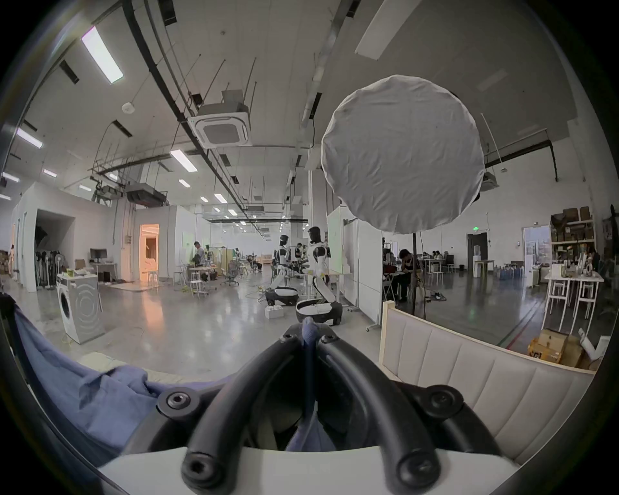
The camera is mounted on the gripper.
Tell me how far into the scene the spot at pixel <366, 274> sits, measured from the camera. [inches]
about 117.6 inches
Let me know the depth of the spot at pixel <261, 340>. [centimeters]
about 223.6 centimeters
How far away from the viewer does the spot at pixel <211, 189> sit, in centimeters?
about 691.6 centimeters
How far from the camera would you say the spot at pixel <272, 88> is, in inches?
about 132.9 inches
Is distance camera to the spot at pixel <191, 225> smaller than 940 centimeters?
yes
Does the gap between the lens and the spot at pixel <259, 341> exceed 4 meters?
no
